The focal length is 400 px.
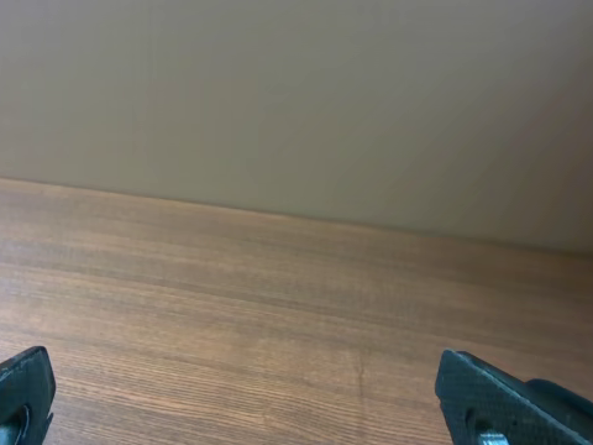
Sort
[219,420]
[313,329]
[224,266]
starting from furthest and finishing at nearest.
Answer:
[224,266] → [313,329] → [219,420]

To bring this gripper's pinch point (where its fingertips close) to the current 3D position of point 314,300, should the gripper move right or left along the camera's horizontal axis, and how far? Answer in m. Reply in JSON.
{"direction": "right", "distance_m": 0.029}

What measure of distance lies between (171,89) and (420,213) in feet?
1.344

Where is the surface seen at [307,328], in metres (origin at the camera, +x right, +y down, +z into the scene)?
(0.009, 0.105, 0.402)

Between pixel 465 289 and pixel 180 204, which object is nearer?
pixel 465 289

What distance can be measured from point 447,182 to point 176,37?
43.0 cm

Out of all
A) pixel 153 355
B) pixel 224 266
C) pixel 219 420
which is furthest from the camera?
pixel 224 266

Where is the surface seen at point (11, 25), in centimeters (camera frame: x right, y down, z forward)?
(-39.1, -27.1, 50.7)

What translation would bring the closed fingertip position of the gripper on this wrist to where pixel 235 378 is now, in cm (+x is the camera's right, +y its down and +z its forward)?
(-4.1, 9.5, 23.5)

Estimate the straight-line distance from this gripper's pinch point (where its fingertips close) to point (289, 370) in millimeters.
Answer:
270

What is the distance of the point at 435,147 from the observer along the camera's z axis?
1.905 feet

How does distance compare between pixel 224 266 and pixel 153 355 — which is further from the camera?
pixel 224 266

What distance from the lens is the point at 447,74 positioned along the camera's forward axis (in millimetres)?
534

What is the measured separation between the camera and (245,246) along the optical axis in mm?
531

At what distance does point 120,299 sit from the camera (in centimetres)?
39.5

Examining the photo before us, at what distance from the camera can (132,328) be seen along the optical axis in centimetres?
36.2

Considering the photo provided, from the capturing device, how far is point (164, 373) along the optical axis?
32.1cm

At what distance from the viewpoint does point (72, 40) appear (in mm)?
516

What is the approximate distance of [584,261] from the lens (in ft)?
2.090

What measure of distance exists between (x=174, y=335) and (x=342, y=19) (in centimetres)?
42.0

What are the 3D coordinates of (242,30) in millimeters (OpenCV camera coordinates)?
(-70, -248, 510)

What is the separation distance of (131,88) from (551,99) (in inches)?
22.08

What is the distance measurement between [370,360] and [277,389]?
0.096 metres

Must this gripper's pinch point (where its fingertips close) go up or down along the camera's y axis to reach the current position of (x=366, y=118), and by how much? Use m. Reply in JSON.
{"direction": "up", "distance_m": 0.178}

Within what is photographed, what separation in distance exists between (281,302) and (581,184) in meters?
0.468

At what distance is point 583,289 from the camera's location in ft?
1.830

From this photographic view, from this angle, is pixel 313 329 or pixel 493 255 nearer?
pixel 313 329
